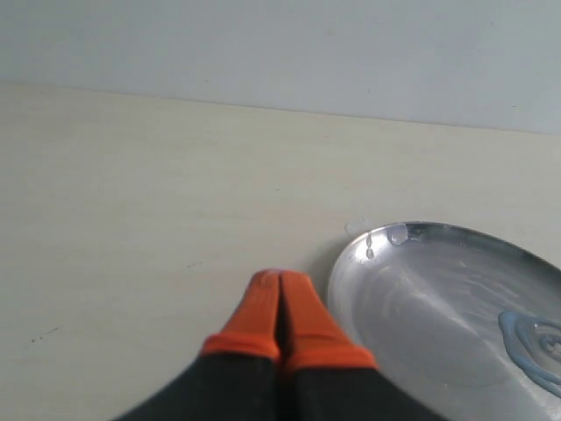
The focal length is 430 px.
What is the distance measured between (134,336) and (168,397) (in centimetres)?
26.5

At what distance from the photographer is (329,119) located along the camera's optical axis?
26.07 inches

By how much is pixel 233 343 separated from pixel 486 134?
2.328ft

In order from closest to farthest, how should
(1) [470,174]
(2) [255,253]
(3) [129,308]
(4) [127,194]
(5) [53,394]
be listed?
(5) [53,394]
(3) [129,308]
(2) [255,253]
(4) [127,194]
(1) [470,174]

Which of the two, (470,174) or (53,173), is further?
(470,174)

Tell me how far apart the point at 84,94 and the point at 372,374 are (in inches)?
25.20

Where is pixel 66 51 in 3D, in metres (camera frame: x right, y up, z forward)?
(-0.290, 0.190, 0.595)

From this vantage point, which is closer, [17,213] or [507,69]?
[17,213]

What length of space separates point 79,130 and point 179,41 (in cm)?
18.3

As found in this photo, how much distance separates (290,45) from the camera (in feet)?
2.017

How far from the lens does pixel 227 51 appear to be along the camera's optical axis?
0.612 m

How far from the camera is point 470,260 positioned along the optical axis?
418 millimetres

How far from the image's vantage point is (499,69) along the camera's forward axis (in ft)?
2.171

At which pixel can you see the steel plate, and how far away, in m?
(421,290), 0.375 m

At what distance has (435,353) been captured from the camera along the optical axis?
1.057 feet

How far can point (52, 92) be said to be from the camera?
1.989 feet

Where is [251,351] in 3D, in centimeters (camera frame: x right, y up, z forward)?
(-0.5, -2.9, 7.8)

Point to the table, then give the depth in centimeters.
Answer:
[132,220], 40.5 centimeters

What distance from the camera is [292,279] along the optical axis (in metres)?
0.111
